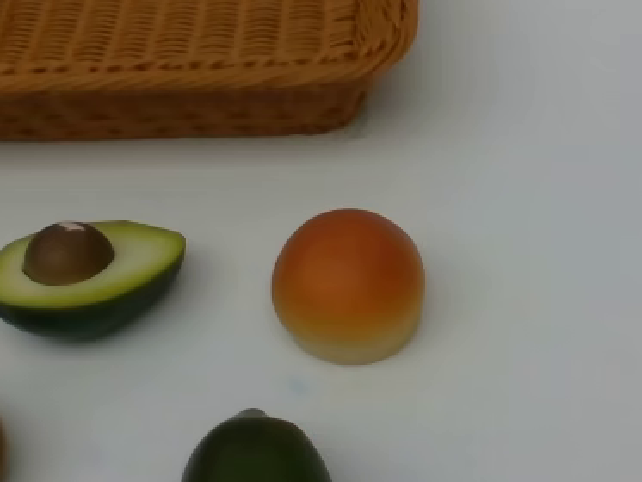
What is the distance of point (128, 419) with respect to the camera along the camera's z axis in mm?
445

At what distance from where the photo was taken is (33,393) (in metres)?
0.456

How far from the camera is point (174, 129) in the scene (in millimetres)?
555

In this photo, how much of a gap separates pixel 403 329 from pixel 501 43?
23.0 cm

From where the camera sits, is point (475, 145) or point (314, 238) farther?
point (475, 145)

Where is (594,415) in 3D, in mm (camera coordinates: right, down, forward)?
(113, 72, 440)

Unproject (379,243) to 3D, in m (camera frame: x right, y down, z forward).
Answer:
(0.025, 0.001, 0.440)

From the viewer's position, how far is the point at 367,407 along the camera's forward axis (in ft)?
1.459

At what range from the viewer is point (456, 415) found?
0.441 meters

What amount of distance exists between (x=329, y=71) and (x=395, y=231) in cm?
9.1

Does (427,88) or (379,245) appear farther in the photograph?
(427,88)

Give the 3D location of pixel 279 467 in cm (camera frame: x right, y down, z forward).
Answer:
(-1.4, 7.8, 36.2)

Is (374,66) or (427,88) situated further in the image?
(427,88)

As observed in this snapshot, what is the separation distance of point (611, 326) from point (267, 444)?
0.594 ft

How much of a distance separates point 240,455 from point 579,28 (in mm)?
362

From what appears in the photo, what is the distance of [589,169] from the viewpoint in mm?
535

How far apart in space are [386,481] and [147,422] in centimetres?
10.4

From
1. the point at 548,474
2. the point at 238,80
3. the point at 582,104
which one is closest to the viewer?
the point at 548,474

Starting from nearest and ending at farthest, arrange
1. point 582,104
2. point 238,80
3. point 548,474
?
point 548,474, point 238,80, point 582,104

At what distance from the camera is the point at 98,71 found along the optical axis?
49.9cm

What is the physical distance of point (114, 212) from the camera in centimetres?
52.9

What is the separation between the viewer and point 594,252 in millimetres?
499

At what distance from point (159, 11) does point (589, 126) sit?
273mm
